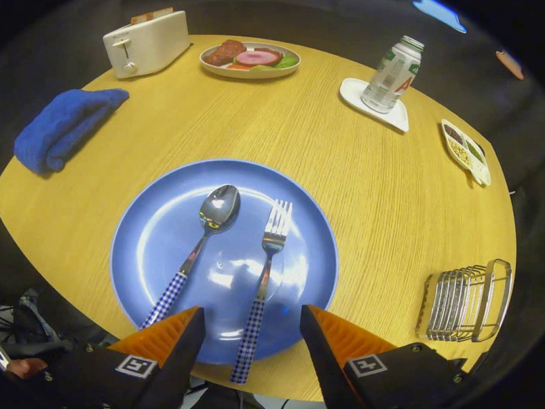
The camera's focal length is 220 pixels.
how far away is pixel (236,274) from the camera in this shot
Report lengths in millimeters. About 196 millimeters from the camera.
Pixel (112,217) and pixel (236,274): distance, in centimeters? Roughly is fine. About 17 centimeters apart.
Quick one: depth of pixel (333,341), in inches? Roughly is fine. It's 4 inches away.
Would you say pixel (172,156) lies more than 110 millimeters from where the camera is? Yes.
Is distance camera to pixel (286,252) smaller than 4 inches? No.
